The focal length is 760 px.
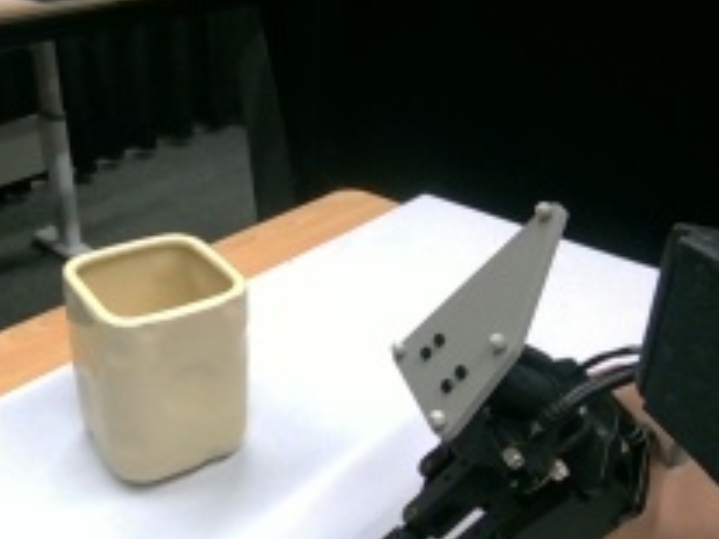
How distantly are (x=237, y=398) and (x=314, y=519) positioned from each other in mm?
74

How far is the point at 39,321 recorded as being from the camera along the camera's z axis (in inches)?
22.08

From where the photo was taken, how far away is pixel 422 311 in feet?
1.883

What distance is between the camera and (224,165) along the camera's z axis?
255.8 centimetres

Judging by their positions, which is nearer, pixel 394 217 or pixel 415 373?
pixel 415 373

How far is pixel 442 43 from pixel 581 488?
134.0cm

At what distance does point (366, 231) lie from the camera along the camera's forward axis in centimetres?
69.9

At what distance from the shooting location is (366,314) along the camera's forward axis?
567 millimetres

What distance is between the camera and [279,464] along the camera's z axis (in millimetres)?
420

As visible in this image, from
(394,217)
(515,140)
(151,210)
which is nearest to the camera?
(394,217)

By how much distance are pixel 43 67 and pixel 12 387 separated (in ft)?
4.717

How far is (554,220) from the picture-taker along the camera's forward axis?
0.274 m

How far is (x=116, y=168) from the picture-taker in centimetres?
251.1

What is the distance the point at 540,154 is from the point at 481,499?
1166mm

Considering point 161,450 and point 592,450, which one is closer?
point 592,450

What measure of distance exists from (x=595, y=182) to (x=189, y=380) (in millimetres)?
1105

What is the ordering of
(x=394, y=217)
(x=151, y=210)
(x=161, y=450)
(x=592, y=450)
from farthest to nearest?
1. (x=151, y=210)
2. (x=394, y=217)
3. (x=161, y=450)
4. (x=592, y=450)

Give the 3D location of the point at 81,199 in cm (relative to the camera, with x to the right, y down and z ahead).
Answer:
(-86.7, -21.8, 226.4)

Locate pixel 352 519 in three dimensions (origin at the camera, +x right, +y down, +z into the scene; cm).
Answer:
(-0.4, 12.9, 38.8)

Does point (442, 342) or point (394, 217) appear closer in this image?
point (442, 342)

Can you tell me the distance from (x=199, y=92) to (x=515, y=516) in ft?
8.520

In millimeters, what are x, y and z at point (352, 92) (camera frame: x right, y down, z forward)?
(-22, -397, 1719)

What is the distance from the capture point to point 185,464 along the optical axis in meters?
0.394
